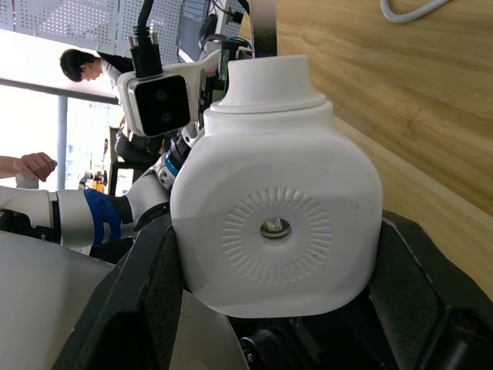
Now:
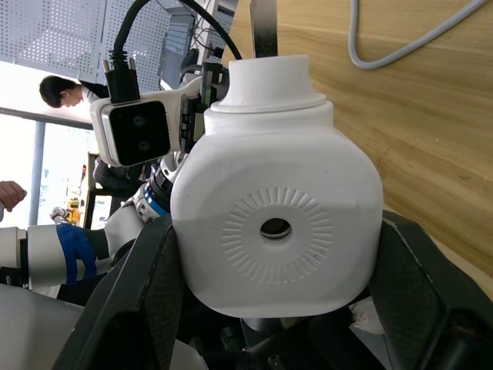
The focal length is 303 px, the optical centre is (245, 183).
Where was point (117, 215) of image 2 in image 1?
[139, 183]
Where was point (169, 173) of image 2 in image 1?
[190, 140]
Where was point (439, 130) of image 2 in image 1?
[479, 85]
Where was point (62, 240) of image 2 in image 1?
[89, 203]
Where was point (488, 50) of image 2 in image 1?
out of view
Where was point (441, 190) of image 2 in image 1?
[477, 150]
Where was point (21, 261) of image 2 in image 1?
[54, 222]
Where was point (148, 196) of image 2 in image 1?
[169, 163]
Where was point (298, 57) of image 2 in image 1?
moved
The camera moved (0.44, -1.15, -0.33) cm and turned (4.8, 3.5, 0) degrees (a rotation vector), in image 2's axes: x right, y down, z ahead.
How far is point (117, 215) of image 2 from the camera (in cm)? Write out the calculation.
In image 1: (139, 183)
Lens distortion: small
With the camera's turn undone = (139, 183) rotated by (-4.8, -3.5, 0) degrees = (117, 209)
Shift in y = 209 - 215 = -6 px, too small to triangulate
Estimated depth ~ 37.2 cm
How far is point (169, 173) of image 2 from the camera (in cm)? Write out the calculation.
In image 1: (190, 140)
Lens distortion: small
With the camera's turn undone = (190, 140) rotated by (-4.8, -3.5, 0) degrees = (171, 165)
Shift in y = 165 - 173 = -8 px, too small to triangulate
Estimated depth ~ 33.2 cm
